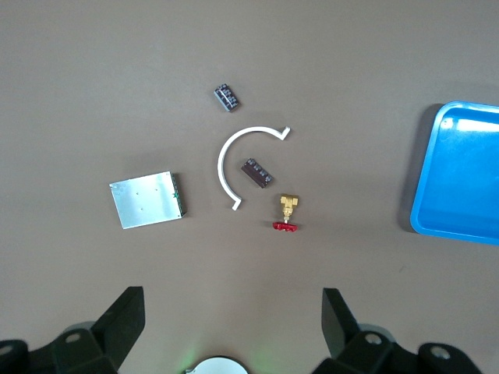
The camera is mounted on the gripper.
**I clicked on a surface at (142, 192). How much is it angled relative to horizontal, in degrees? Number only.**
1

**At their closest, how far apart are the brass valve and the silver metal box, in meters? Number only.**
0.200

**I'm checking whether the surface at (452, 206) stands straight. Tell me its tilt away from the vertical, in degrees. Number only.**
89

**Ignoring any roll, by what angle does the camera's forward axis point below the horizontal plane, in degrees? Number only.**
79

